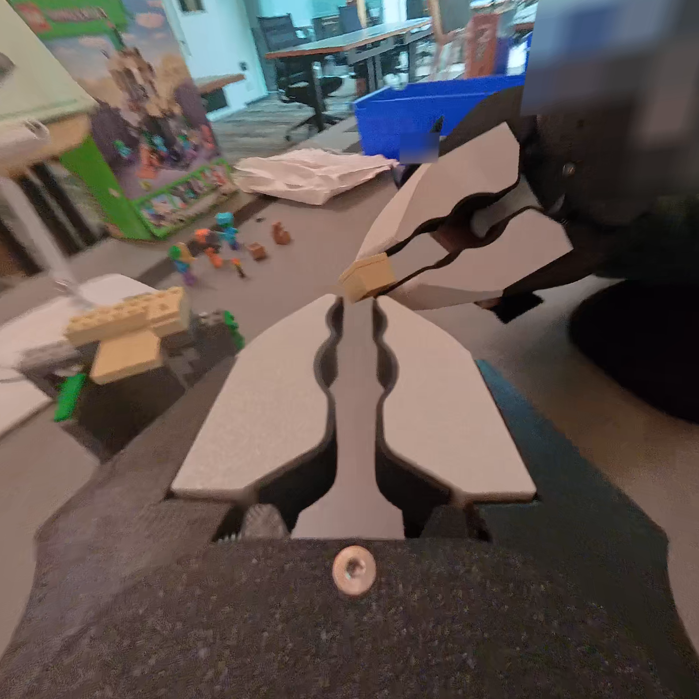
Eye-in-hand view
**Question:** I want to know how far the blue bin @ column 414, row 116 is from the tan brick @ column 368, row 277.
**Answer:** 546 millimetres

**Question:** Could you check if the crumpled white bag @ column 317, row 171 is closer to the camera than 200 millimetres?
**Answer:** no

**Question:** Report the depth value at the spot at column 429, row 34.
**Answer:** 3906 millimetres

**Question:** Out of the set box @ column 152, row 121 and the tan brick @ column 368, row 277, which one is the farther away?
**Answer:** the set box

